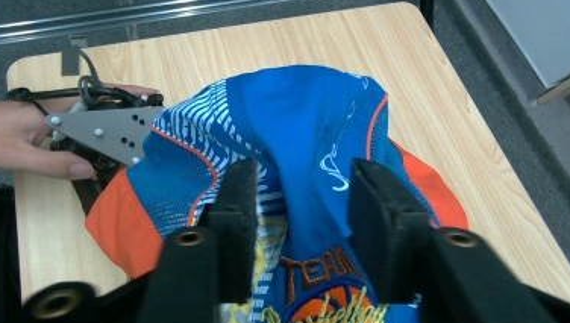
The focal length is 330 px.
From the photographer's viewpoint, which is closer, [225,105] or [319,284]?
[319,284]

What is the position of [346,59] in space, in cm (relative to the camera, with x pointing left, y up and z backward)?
(-8.9, 14.8, -48.3)

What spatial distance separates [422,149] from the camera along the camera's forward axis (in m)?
0.446

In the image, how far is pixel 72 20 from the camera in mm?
1153

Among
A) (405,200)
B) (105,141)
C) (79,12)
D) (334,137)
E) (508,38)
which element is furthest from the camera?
(508,38)

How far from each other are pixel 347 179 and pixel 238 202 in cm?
7.5

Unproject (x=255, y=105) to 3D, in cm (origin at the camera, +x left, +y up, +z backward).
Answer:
(1.1, 2.1, -12.6)

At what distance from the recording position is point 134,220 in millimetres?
155

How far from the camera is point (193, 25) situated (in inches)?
50.64

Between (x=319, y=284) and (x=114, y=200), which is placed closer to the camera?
(x=319, y=284)

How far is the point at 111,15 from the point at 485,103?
1.470 metres

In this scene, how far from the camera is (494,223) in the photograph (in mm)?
421

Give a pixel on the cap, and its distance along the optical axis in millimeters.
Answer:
[311, 134], 117 millimeters

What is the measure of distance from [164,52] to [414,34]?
0.381m

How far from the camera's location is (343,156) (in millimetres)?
149

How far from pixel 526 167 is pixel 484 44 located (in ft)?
1.757

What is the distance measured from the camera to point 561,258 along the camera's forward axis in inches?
16.50

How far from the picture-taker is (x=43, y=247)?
32.6 centimetres
